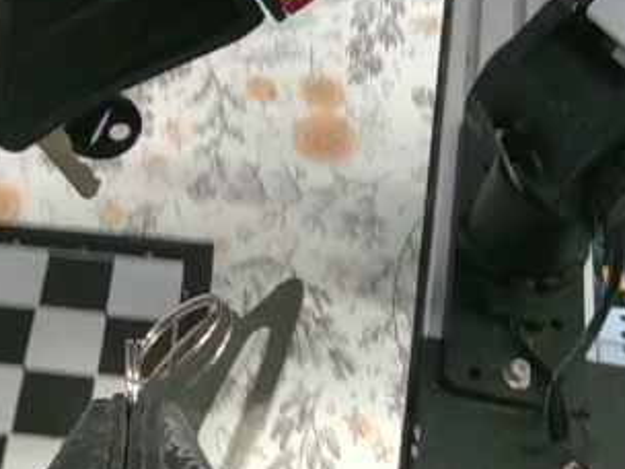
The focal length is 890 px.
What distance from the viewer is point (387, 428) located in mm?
442

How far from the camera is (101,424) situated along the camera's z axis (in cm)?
12.2

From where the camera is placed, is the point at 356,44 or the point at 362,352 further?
the point at 356,44

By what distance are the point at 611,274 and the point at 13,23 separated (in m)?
0.327

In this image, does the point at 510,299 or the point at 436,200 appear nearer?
the point at 510,299

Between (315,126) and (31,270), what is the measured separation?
207 millimetres

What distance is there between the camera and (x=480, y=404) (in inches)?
17.99

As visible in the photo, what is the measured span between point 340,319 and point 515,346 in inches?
3.49

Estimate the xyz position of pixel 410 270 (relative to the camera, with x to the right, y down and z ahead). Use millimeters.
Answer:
(51, 21, 505)

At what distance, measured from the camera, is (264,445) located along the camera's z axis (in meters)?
0.426

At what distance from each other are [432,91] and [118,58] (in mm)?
396

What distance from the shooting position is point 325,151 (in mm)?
552

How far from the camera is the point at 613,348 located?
0.492m

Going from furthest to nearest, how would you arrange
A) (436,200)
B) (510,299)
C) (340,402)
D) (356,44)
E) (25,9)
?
(356,44)
(436,200)
(510,299)
(340,402)
(25,9)

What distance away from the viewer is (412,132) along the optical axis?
57.2 cm

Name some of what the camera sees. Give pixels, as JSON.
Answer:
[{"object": "small ring", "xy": [181, 340]}]

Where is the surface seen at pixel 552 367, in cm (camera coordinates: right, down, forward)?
(11.7, 6.7, 46.5)

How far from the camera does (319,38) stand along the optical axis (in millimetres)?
614
